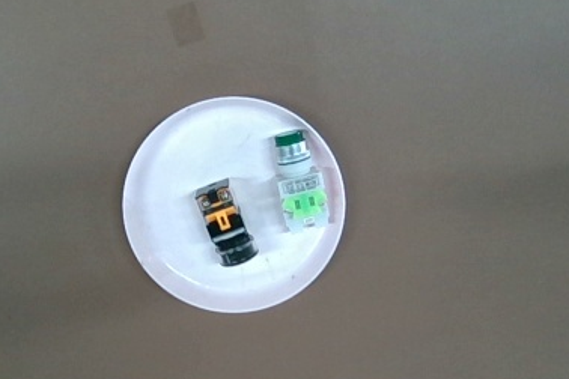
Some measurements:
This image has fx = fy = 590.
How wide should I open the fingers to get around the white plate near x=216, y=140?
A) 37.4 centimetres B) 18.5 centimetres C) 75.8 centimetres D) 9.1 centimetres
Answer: B) 18.5 centimetres
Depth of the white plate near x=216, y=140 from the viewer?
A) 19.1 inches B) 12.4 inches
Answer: A) 19.1 inches
